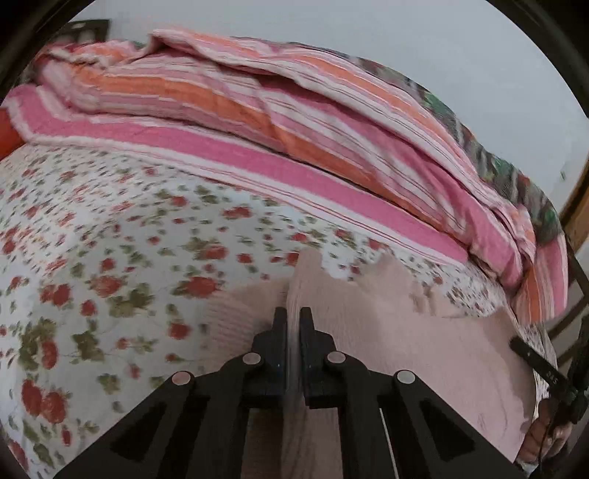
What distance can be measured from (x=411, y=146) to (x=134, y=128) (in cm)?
44.4

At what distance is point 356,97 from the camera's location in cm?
25.4

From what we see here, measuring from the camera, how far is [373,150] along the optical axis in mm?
297

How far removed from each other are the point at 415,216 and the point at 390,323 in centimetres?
28.4

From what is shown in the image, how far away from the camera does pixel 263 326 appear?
127 millimetres

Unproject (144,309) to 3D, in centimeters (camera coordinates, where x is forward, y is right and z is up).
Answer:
(12.1, -9.5, -3.5)

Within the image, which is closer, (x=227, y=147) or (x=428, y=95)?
(x=227, y=147)

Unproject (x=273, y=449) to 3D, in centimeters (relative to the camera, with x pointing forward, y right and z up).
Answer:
(7.7, -0.8, -9.1)

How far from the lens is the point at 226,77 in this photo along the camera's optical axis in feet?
0.800

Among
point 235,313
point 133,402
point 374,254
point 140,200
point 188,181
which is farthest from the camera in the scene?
point 374,254

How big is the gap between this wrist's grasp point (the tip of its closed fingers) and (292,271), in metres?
0.073

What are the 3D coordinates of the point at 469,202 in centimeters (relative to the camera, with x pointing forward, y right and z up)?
(31.9, 33.9, 10.0)

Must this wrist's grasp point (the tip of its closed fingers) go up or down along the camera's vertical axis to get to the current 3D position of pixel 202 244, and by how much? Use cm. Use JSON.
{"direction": "up", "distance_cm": 4.5}

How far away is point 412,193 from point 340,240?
18.4cm

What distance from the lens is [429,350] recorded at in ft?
0.532

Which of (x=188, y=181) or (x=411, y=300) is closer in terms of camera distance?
(x=411, y=300)

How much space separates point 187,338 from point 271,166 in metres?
0.259

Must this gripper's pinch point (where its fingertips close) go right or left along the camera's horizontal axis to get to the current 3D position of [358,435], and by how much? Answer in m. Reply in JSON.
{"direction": "right", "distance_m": 0.018}

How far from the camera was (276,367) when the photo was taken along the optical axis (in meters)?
0.073

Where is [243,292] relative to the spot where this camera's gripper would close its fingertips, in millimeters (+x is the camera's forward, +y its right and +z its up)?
(24, -33, 9)

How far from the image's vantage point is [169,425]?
1.66 inches

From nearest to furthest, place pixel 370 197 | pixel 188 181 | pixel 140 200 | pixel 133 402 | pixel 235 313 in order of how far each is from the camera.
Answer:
pixel 133 402 → pixel 235 313 → pixel 140 200 → pixel 188 181 → pixel 370 197

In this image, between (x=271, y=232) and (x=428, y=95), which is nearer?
(x=271, y=232)

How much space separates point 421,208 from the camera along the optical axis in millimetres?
353

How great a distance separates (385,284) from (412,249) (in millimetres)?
163

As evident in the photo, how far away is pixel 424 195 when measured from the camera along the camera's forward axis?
333mm

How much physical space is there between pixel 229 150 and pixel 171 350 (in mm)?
282
